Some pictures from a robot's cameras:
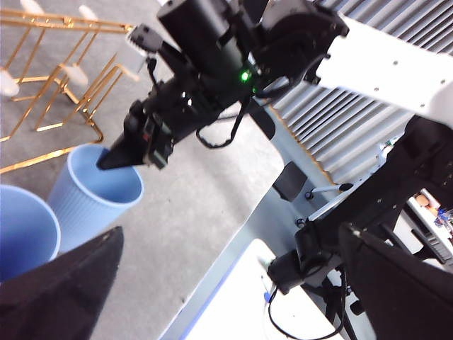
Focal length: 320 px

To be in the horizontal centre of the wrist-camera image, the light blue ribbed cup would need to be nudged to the right.
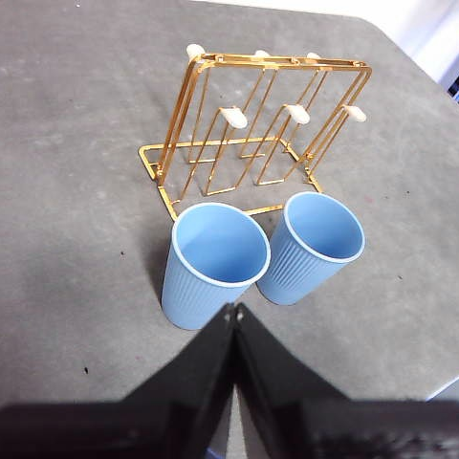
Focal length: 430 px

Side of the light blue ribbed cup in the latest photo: right.
